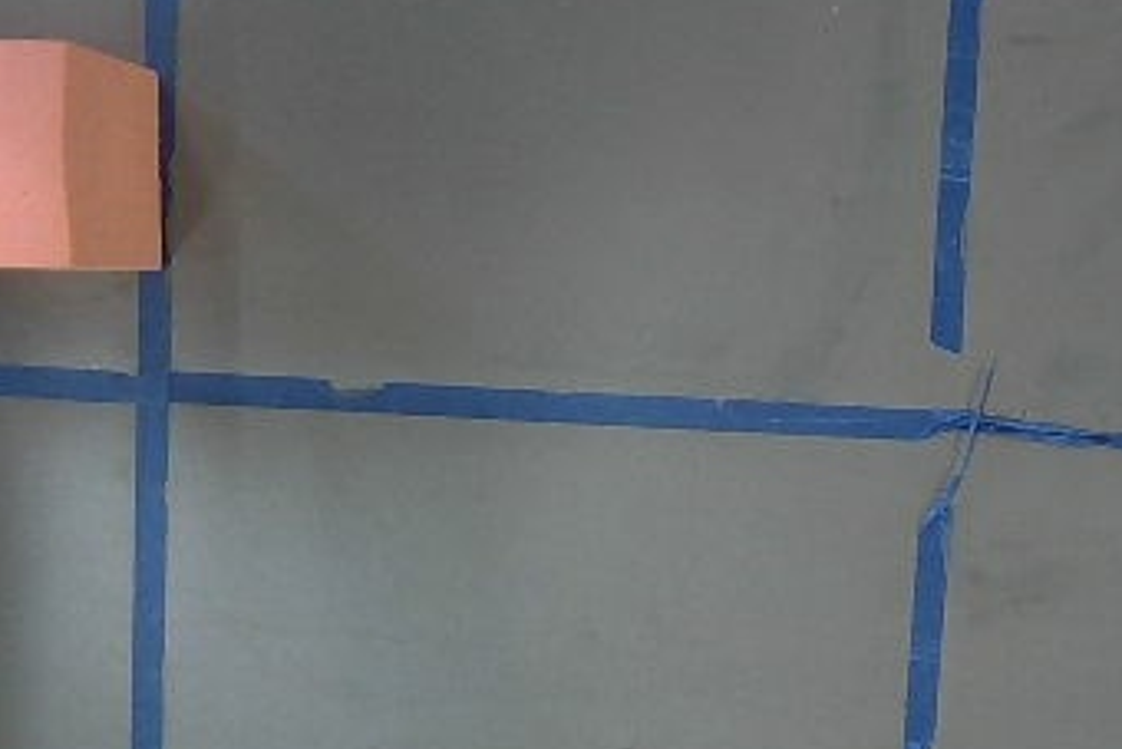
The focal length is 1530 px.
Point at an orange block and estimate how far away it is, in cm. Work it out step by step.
Location: (37, 179)
Edge pixels: (6, 41), (6, 265)
Apparent span = 265 - 41 = 224 px
Physical span ~ 6.0 cm
Distance = focal length * physical span / apparent span = 1530 * 6.0 / 224 = 41.0 cm
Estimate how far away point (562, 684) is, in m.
0.488
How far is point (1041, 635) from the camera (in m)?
0.489
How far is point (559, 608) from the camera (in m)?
0.486
